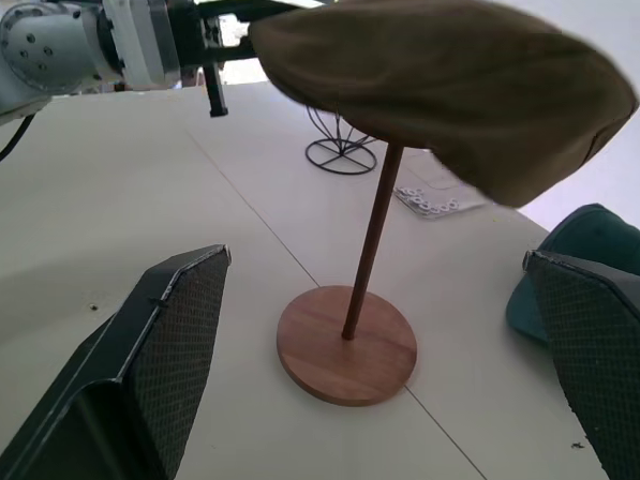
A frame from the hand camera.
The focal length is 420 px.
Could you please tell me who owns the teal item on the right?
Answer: Sorry, the photo can't tell me that.
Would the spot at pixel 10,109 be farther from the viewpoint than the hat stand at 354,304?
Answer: No.
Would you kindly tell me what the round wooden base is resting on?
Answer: The round wooden base is resting on the pale table.
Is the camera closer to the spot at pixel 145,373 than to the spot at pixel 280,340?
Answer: Yes.
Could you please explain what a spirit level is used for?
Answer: A spirit level is used to check whether a surface is perfectly horizontal or vertical.
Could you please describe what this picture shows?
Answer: A robot's workspace is seen from between two dark gripper fingers, with a brown cap at the top of a wooden stand, another robotic arm beside it, and a few other items on a pale table.
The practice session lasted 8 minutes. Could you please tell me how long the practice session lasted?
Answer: 8 minutes.
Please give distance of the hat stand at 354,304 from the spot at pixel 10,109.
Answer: 12.1 inches.
